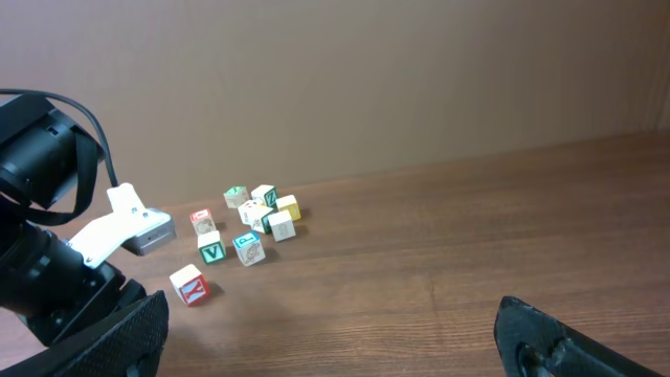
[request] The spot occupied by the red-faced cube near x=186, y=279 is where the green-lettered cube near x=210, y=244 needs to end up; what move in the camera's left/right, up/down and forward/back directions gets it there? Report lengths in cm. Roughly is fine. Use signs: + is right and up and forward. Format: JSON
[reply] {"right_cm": 0, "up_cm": -3, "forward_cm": -7}
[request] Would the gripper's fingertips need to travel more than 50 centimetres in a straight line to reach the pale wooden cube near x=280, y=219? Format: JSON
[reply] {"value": false}
